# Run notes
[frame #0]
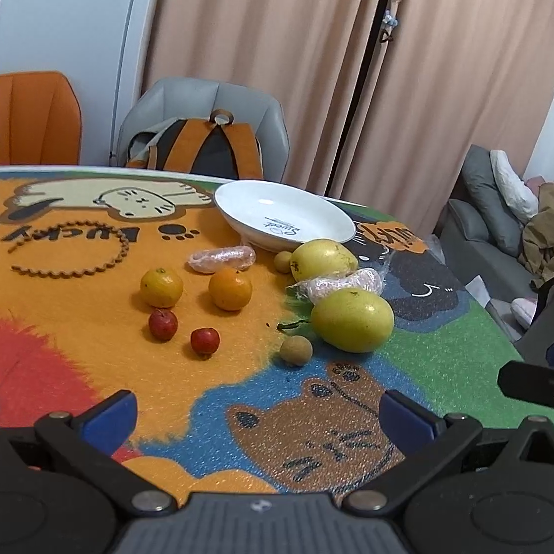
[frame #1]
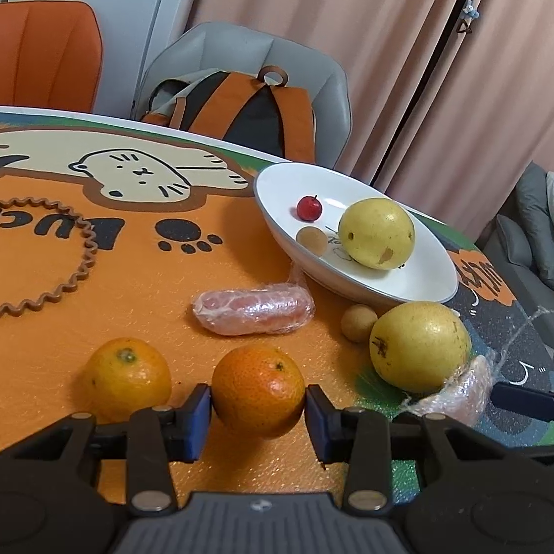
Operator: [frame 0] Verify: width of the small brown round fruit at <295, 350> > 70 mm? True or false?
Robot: false
